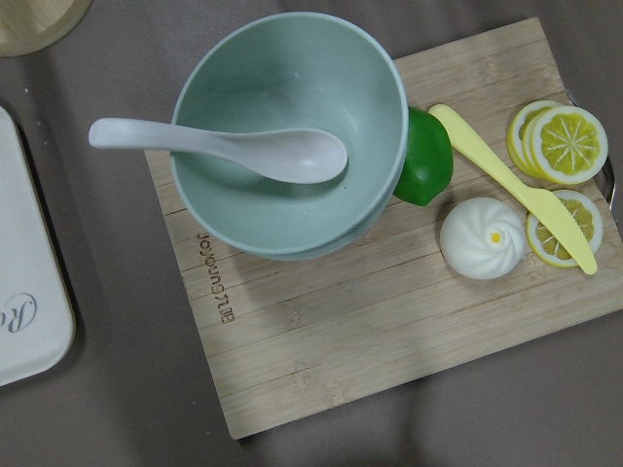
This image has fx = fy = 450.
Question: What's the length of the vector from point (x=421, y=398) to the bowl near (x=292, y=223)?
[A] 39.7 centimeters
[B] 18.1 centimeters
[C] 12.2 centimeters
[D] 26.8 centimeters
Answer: [B]

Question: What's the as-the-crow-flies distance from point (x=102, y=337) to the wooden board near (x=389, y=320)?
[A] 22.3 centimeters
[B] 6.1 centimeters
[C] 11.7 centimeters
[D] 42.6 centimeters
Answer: [A]

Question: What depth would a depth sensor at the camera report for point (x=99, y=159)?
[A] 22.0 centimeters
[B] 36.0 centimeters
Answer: [B]

